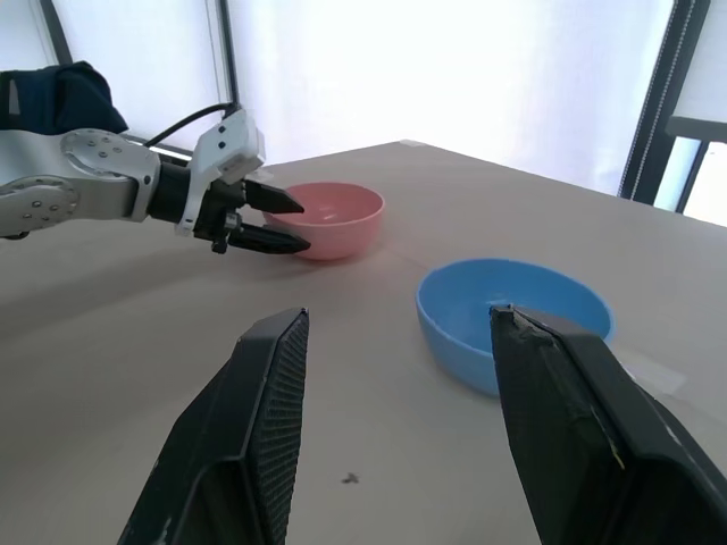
Estimate depth: the surface at [349, 470]. Use cm. 24.1 cm
Give the 3D distance separating the surface at [47, 225] and the surface at [514, 375]. Use cm. 35.6 cm
Which is at less depth: the surface at [683, 405] or the surface at [507, 427]? The surface at [507, 427]
i need the depth for the surface at [514, 375]
Use cm. 8.5 cm
